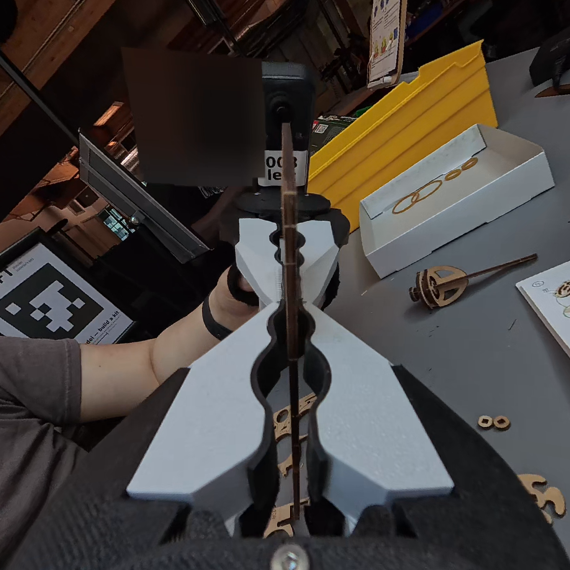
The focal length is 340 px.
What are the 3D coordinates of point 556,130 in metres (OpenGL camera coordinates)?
(0.288, 0.158, -0.373)

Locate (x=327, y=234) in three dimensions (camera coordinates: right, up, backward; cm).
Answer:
(2.8, 2.9, -21.8)

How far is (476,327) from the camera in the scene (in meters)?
0.229

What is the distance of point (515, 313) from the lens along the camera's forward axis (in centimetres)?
21.8

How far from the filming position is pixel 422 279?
269 millimetres

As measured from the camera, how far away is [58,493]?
0.060 m

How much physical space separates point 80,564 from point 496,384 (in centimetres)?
20.8

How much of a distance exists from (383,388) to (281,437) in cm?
20.8

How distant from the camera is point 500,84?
626 mm

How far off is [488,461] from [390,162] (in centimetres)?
48.1

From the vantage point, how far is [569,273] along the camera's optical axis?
21.2cm

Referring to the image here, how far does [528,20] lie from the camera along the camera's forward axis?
2738 mm

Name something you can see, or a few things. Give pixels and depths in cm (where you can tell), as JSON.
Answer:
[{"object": "thin stick", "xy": [495, 268], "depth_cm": 24.9}, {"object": "shallow white cardboard tray", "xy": [455, 198]}]

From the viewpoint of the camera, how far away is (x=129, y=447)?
6.9cm
